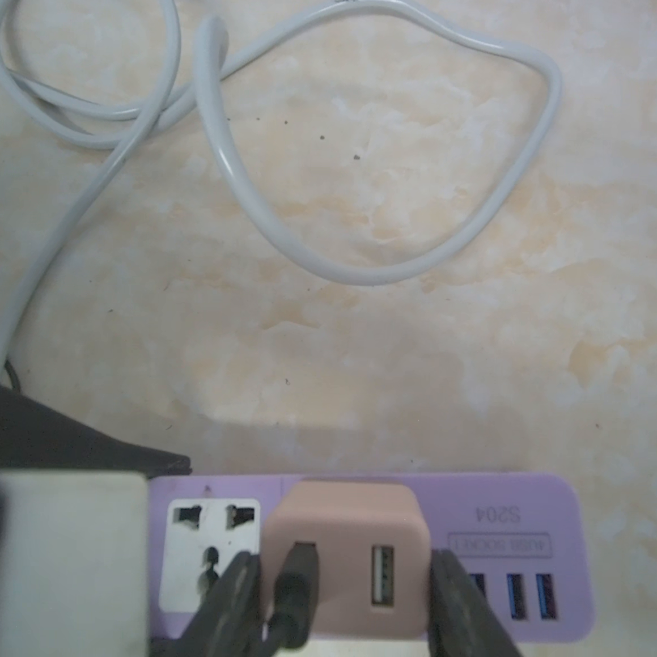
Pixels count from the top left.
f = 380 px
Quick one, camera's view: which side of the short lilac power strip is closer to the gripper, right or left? Left
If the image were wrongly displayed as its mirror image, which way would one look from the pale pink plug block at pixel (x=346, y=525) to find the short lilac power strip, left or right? Left
